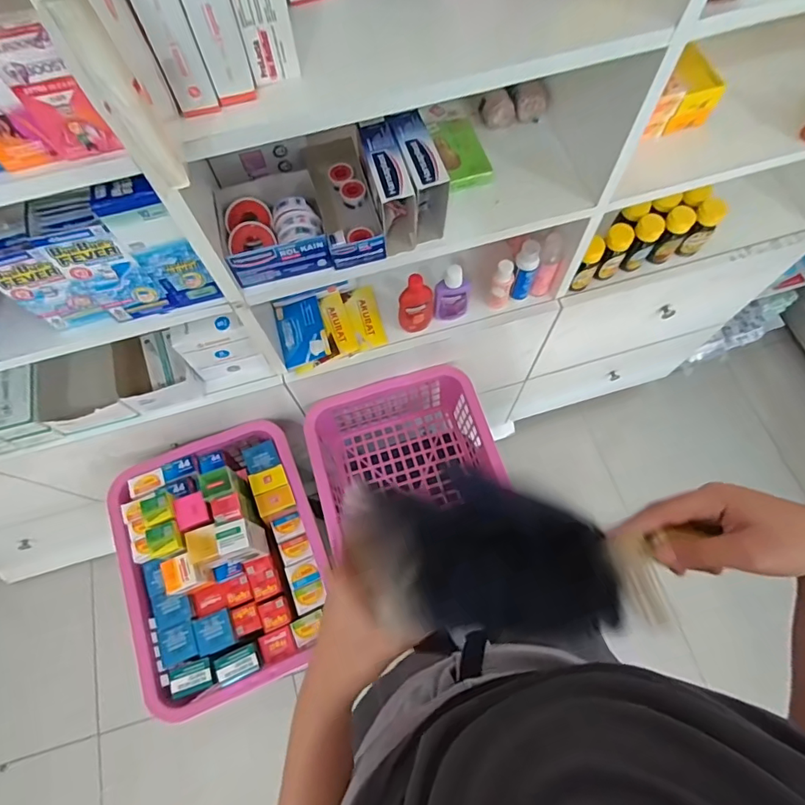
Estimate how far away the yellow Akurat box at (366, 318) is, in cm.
82.8
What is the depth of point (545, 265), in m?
0.77
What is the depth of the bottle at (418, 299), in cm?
76.9
